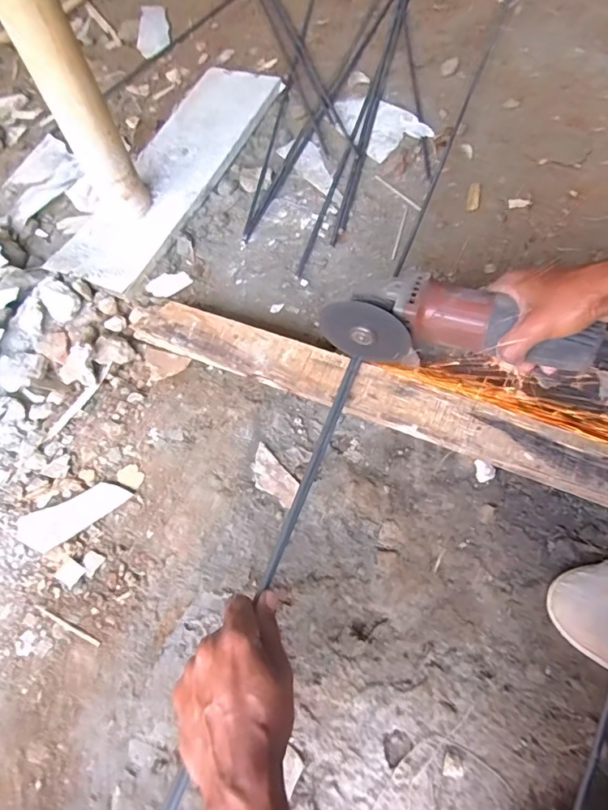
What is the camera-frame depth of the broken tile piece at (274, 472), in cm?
57.3
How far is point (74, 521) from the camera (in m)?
0.57
